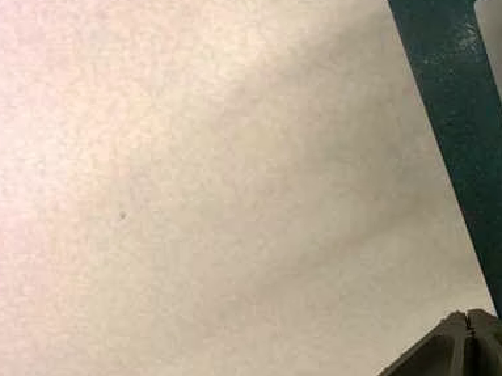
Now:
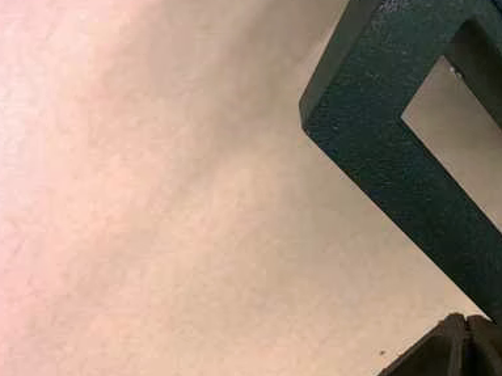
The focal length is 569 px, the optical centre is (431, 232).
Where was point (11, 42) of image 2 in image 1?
out of view
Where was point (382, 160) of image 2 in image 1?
moved
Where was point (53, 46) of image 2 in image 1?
out of view
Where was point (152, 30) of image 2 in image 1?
out of view
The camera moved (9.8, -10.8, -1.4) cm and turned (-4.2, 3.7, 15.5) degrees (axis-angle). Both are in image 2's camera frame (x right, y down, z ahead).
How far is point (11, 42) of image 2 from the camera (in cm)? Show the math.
In image 1: out of view, so can't triangulate
Estimated depth ≈ 15.3 cm
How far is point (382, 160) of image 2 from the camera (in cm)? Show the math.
In image 1: it moved, so can't triangulate
Estimated depth ≈ 10.6 cm
